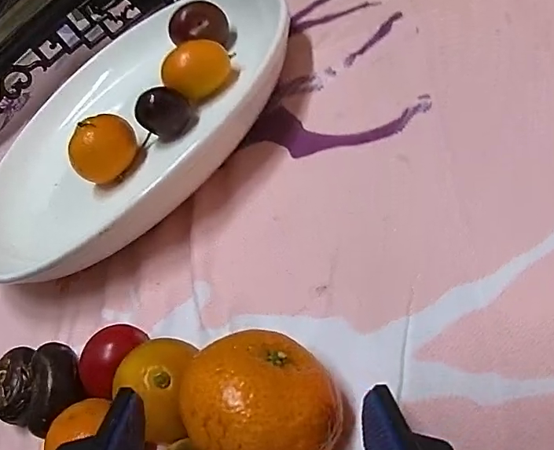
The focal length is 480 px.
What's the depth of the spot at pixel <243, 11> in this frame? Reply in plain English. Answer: The spot at pixel <243, 11> appears at a camera distance of 0.302 m.
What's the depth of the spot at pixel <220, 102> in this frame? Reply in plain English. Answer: The spot at pixel <220, 102> appears at a camera distance of 0.268 m.
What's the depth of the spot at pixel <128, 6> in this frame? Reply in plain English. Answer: The spot at pixel <128, 6> appears at a camera distance of 0.462 m.
